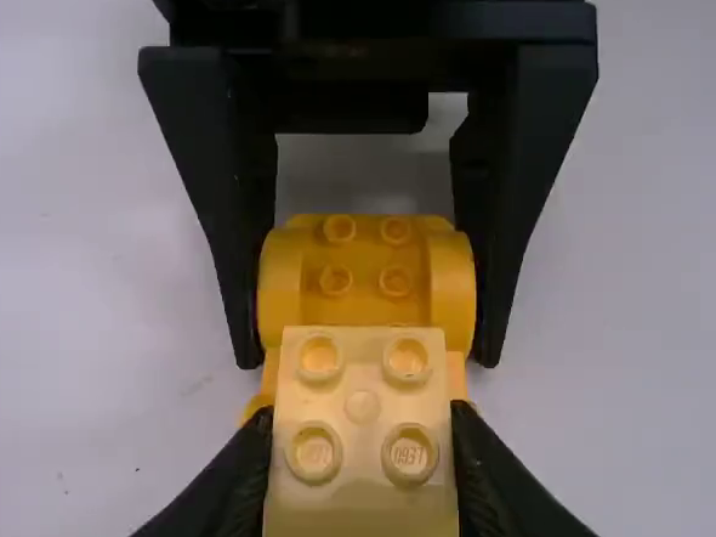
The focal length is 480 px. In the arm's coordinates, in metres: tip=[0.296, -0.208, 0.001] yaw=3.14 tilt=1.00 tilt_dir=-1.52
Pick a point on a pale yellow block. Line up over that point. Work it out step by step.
Pale yellow block: pixel (362, 413)
Where the gripper would land: (363, 429)
Gap right in the image ~ 0.001 m
Gap up in the image ~ 0.000 m
Image right, in the arm's axes = (cos(yaw), sin(yaw)) = (cos(3.14), sin(3.14)) = (-1.000, 0.002)
Image up, in the arm's axes = (-sin(yaw), cos(yaw)) = (-0.002, -1.000)
Move = gap right * image right + gap up * image up = 0.001 * (-1.000, 0.002) + 0.000 * (-0.002, -1.000) = (-0.001, 0.000) m
Goal = tip + move = (0.296, -0.208) + (-0.001, 0.000) = (0.295, -0.208) m
Distance to move = sqrt((-0.001)**2 + 0.000**2) = 0.001 m
Already lined up (within 0.02 m)? 0.001 < 0.02, so yes
